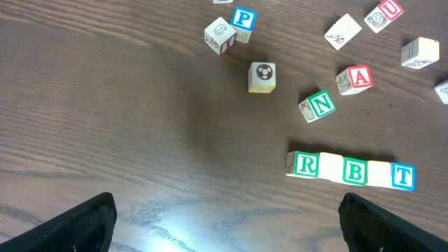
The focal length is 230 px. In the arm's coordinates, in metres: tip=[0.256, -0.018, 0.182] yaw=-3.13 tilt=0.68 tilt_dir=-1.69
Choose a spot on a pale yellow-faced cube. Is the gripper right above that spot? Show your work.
Pale yellow-faced cube: pixel (262, 70)
Where the gripper would land: (208, 186)
Error right in the image ~ 0.063 m
Error up in the image ~ 0.141 m
Image right, in the arm's axes = (cos(yaw), sin(yaw)) = (cos(-3.13), sin(-3.13)) = (-1.000, -0.012)
Image up, in the arm's axes = (-sin(yaw), cos(yaw)) = (0.012, -1.000)
Move = error right * image right + error up * image up = 0.063 * (-1.000, -0.012) + 0.141 * (0.012, -1.000) = (-0.061, -0.142) m
Target = tip + move = (0.256, -0.018) + (-0.061, -0.142) = (0.195, -0.160) m
Length of the move = sqrt((-0.061)**2 + (-0.142)**2) = 0.155 m
Lined up (within 0.02 m)? 0.155 >= 0.02, so no
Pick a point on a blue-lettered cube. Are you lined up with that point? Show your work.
Blue-lettered cube: pixel (245, 16)
Where the gripper would land: (208, 186)
Error right in the image ~ 0.043 m
Error up in the image ~ 0.216 m
Image right, in the arm's axes = (cos(yaw), sin(yaw)) = (cos(-3.13), sin(-3.13)) = (-1.000, -0.012)
Image up, in the arm's axes = (-sin(yaw), cos(yaw)) = (0.012, -1.000)
Move = error right * image right + error up * image up = 0.043 * (-1.000, -0.012) + 0.216 * (0.012, -1.000) = (-0.040, -0.217) m
Target = tip + move = (0.256, -0.018) + (-0.040, -0.217) = (0.216, -0.235) m
Length of the move = sqrt((-0.040)**2 + (-0.217)**2) = 0.221 m
Lined up (within 0.02 m)? 0.221 >= 0.02, so no
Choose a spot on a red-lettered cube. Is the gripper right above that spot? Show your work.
Red-lettered cube: pixel (353, 80)
Where the gripper would land: (208, 186)
Error right in the image ~ 0.185 m
Error up in the image ~ 0.134 m
Image right, in the arm's axes = (cos(yaw), sin(yaw)) = (cos(-3.13), sin(-3.13)) = (-1.000, -0.012)
Image up, in the arm's axes = (-sin(yaw), cos(yaw)) = (0.012, -1.000)
Move = error right * image right + error up * image up = 0.185 * (-1.000, -0.012) + 0.134 * (0.012, -1.000) = (-0.183, -0.136) m
Target = tip + move = (0.256, -0.018) + (-0.183, -0.136) = (0.073, -0.154) m
Length of the move = sqrt((-0.183)**2 + (-0.136)**2) = 0.228 m
Lined up (within 0.02 m)? 0.228 >= 0.02, so no
